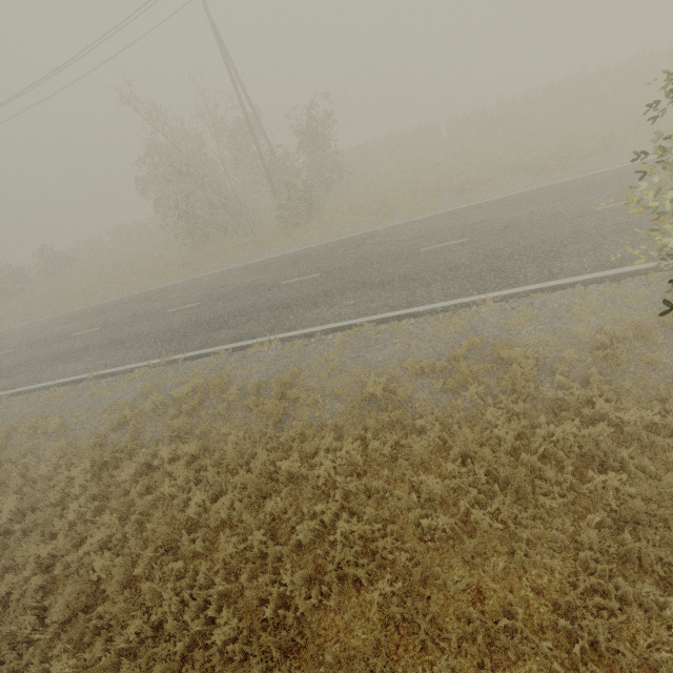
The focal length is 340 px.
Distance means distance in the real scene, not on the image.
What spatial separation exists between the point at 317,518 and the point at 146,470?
513cm

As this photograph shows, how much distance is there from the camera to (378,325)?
34.5ft

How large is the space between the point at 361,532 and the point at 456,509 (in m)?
1.77

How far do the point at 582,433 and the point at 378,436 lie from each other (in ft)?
12.3

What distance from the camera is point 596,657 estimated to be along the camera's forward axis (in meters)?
4.24

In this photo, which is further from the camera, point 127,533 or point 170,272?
point 170,272

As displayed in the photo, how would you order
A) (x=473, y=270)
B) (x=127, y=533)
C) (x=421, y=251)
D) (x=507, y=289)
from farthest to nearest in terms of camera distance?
(x=421, y=251), (x=473, y=270), (x=507, y=289), (x=127, y=533)

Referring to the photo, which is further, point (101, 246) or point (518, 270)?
point (101, 246)

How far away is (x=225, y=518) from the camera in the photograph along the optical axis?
6984 mm

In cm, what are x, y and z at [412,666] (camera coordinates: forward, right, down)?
(468, 106, 458)

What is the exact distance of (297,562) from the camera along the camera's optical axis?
575 centimetres

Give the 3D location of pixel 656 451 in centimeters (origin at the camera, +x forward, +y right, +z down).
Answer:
(579, 551, 198)

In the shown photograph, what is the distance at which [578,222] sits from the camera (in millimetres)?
11141

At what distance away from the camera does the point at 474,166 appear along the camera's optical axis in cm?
1900

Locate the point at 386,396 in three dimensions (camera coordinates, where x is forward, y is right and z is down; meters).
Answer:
(8.19, 1.22, 1.47)

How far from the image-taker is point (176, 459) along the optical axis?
9.02 metres

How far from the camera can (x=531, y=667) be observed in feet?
14.2

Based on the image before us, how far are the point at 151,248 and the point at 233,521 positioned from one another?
1040 inches

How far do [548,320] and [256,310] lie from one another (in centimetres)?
978

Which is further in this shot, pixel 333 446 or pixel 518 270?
pixel 518 270

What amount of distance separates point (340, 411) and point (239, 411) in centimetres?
303

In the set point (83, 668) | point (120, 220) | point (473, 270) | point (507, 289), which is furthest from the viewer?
point (120, 220)

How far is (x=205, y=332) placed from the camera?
518 inches
